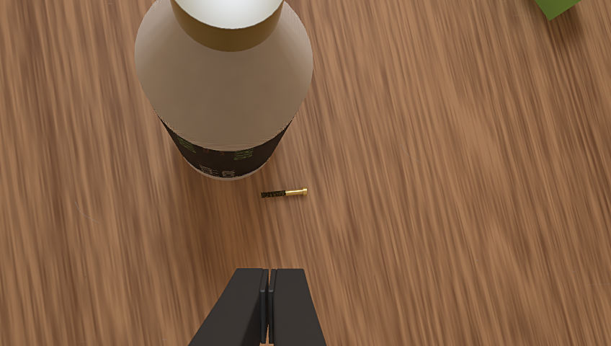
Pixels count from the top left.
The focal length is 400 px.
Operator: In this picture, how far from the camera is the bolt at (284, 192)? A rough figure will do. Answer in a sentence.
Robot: The photo places the bolt at (284, 192) at a depth of 10 inches.
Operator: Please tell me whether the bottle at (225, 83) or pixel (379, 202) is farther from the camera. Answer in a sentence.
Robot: Measured from the camera, the farther of the bottle at (225, 83) and pixel (379, 202) is pixel (379, 202).
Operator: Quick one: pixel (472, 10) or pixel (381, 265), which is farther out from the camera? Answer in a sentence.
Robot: In this photo, of pixel (381, 265) and pixel (472, 10), the more distant one is pixel (472, 10).
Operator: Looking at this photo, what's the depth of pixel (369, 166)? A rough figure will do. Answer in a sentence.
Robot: The distance between the lens and pixel (369, 166) is 11 inches.
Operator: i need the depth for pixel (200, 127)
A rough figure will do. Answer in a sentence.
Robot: The depth of pixel (200, 127) is 5 inches.
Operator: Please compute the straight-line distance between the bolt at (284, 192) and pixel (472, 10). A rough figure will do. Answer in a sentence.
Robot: distance from the bolt at (284, 192) to pixel (472, 10) is roughly 8 inches
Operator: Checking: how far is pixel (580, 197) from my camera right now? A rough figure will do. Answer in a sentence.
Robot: Pixel (580, 197) appears at a camera distance of 12 inches.
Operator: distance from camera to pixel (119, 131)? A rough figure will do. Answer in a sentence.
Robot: The depth of pixel (119, 131) is 10 inches.
